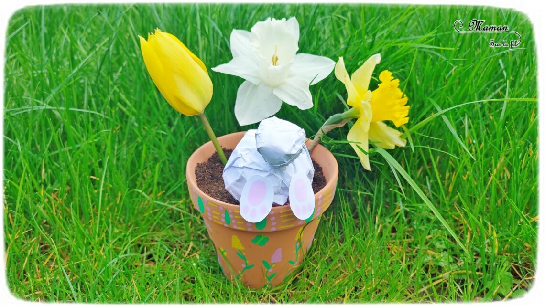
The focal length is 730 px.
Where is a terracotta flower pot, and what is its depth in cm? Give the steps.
Pixel: (264, 236)
Edge pixels: (191, 200), (311, 243)
Size in pixels = sqrt((311 - 191)^2 + (243 - 200)^2) = 127 px
True size: about 10.0 cm
Depth = focal length * true size / size in pixels = 730 * 10.0 / 127 = 57.5 cm
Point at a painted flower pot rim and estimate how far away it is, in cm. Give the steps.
Pixel: (274, 208)
Edge pixels: (187, 172), (336, 176)
Size in pixels = sqrt((336 - 187)^2 + (176 - 172)^2) = 149 px
True size: about 11.1 cm
Depth = focal length * true size / size in pixels = 730 * 11.1 / 149 = 54.4 cm
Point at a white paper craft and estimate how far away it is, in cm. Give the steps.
Pixel: (275, 153)
Edge pixels: (234, 196), (303, 131)
Size in pixels = sqrt((303 - 234)^2 + (196 - 131)^2) = 95 px
True size: about 7.0 cm
Depth = focal length * true size / size in pixels = 730 * 7.0 / 95 = 53.8 cm
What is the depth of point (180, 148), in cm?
67.8
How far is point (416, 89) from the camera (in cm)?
64.3
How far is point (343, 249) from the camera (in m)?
0.611
